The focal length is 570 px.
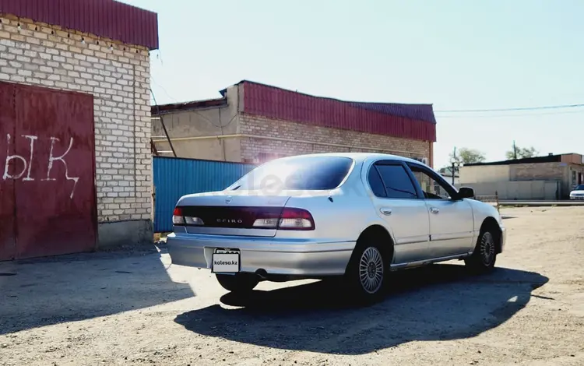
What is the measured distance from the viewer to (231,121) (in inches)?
713

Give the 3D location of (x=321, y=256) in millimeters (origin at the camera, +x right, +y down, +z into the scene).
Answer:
(266, 669, 5156)

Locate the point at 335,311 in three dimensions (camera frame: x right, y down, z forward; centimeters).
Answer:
(42, 123, 546)

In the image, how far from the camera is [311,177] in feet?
19.4

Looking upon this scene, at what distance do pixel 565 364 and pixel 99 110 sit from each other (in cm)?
964

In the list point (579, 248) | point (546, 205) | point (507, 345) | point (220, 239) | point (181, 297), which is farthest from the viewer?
point (546, 205)

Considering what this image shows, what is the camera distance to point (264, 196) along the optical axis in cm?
538

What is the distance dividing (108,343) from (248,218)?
1640mm

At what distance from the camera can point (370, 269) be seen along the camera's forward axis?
5738 millimetres

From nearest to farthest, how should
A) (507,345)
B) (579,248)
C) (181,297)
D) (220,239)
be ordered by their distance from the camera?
1. (507,345)
2. (220,239)
3. (181,297)
4. (579,248)

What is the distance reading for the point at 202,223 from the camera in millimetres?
5664

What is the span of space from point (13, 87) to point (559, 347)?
9.18 m

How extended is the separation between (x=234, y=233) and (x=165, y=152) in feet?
46.8

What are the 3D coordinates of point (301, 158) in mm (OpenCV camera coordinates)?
(111, -280, 6477)

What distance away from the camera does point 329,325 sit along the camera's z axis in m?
4.89

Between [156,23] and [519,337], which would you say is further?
[156,23]

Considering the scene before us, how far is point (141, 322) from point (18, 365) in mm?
1381

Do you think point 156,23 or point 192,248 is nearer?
point 192,248

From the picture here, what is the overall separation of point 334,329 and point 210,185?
10717 mm

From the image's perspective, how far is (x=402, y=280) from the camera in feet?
24.3

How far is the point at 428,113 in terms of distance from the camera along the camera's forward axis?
30562 mm

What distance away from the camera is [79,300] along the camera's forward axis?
20.2ft
